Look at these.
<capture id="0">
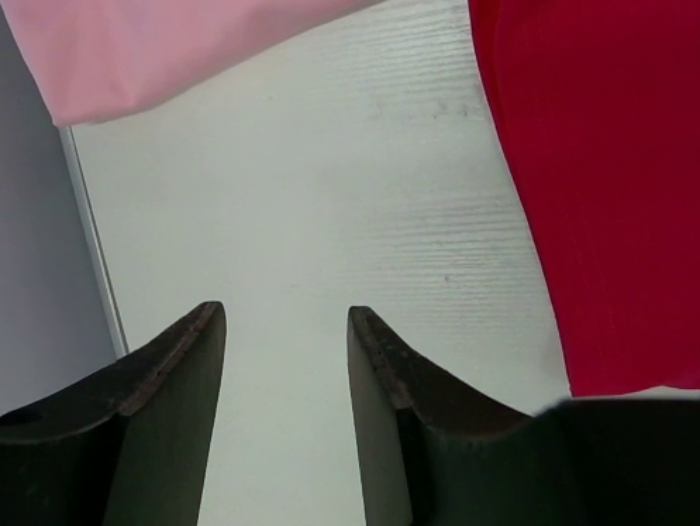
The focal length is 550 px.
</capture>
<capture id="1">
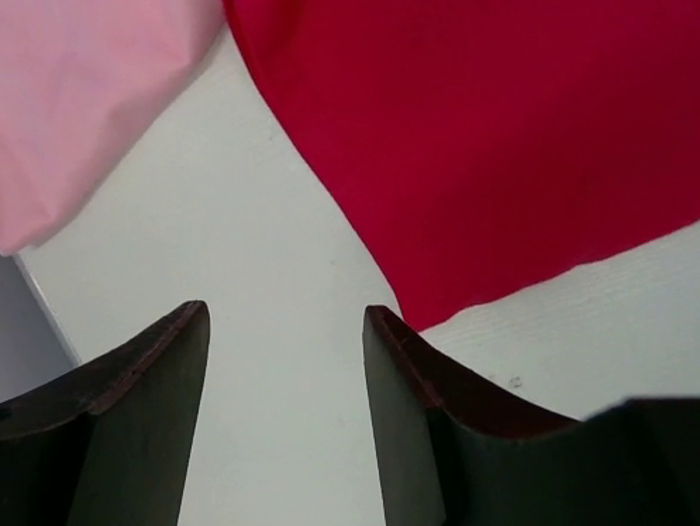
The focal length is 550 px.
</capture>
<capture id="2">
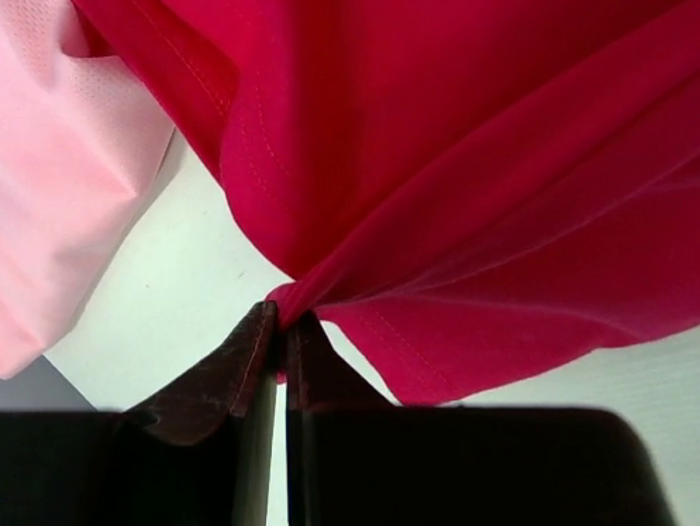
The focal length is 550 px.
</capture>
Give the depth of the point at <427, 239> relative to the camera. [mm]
135

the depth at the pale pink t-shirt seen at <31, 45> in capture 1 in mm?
317

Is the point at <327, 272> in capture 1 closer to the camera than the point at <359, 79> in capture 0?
Nope.

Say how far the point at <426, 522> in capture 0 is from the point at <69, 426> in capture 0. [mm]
45

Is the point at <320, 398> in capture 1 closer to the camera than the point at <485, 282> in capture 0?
Nope.

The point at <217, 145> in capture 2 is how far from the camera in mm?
152

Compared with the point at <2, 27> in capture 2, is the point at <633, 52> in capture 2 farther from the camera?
Nope.

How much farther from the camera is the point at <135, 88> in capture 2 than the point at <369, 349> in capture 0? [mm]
37

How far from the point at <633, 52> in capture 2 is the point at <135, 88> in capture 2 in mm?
123

